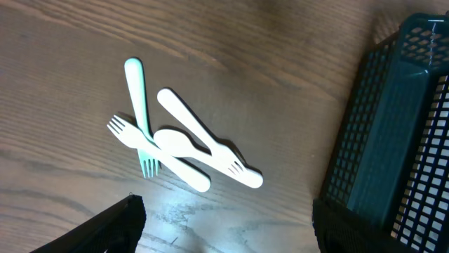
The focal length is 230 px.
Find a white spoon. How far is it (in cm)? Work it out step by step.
Location: (172, 140)
Edges: (155, 133), (260, 186)
Span in the image = √((260 - 155)² + (186 - 133)²) = 118 px
True span ≈ 16.1 cm
Distance = focal length · true span / span in the image = 230 · 16.1 / 118 = 31.4 cm
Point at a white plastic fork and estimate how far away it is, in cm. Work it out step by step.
Location: (223, 155)
Edges: (159, 91), (241, 173)
Span in the image = √((241 - 159)² + (173 - 91)²) = 116 px
True span ≈ 15.6 cm
Distance = focal length · true span / span in the image = 230 · 15.6 / 116 = 30.9 cm
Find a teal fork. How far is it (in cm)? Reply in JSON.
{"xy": [133, 64], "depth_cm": 30.2}
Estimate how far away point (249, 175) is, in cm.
31.2
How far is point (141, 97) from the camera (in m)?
0.308
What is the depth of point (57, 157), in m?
0.311
